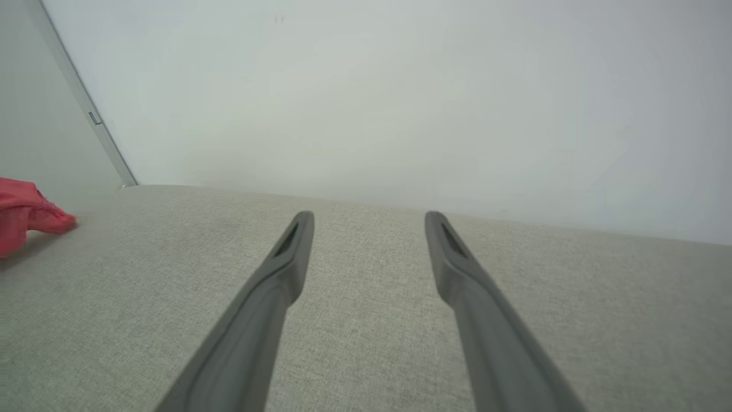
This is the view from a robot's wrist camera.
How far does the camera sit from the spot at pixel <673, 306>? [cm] 21.7 cm
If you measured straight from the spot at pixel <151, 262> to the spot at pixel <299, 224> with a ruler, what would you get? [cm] 31.8 cm
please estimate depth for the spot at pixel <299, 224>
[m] 0.097 m
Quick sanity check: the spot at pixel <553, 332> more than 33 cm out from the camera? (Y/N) N
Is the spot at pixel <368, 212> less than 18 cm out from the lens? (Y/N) N
